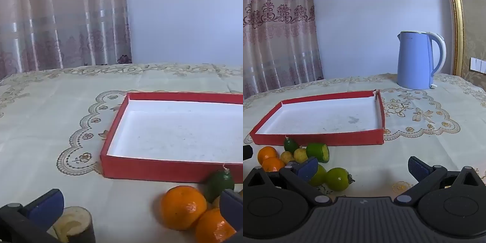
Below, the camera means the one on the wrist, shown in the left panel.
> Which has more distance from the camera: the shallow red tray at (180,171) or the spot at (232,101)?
The spot at (232,101) is further.
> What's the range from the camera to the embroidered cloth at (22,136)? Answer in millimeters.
It's about 389 mm away.
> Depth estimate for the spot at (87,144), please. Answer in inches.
13.9 in.
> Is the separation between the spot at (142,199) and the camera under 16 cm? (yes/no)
no
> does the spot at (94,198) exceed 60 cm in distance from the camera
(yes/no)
no
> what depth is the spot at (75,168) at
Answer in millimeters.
Close to 304 mm.
